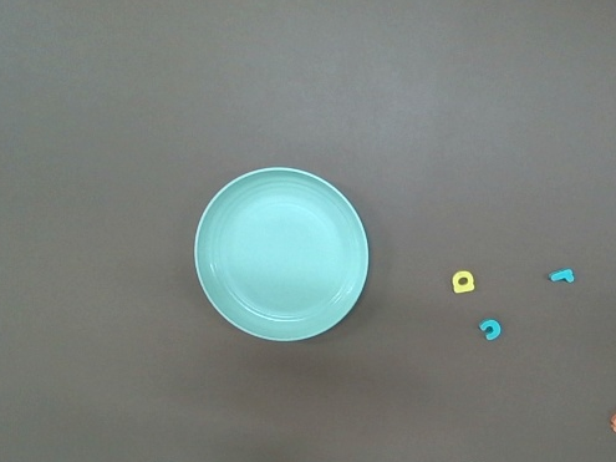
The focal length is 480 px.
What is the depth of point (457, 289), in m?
0.574
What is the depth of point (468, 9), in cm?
50.9
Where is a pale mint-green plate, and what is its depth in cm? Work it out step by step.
Location: (281, 249)
Edge pixels: (194, 254), (367, 254)
Apparent size = 367 - 194 = 173 px
Physical size ≈ 19.7 cm
Distance from the camera = focal length · physical size / apparent size = 480 · 19.7 / 173 = 54.7 cm
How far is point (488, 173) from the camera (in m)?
0.546
